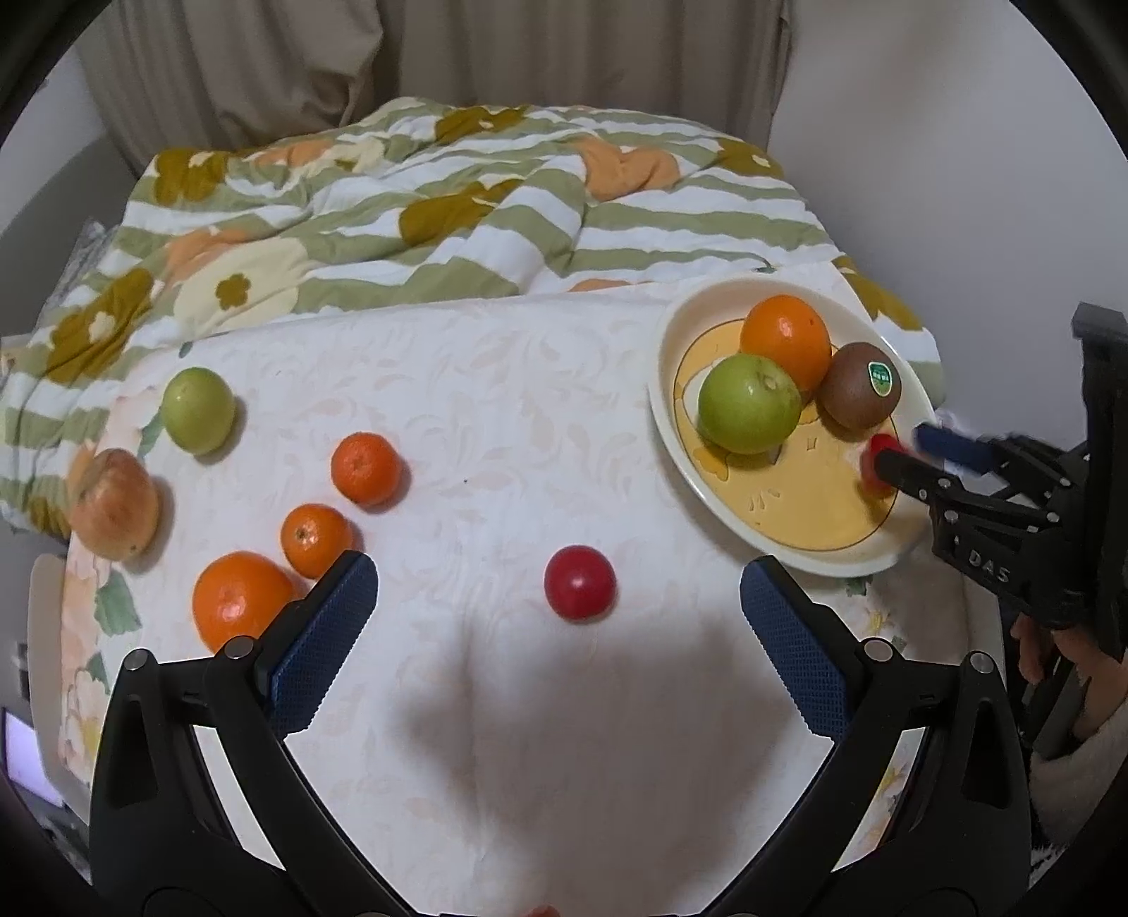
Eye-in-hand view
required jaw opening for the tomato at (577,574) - 1.2in
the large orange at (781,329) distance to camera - 8.3in
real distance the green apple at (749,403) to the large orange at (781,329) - 2.3in
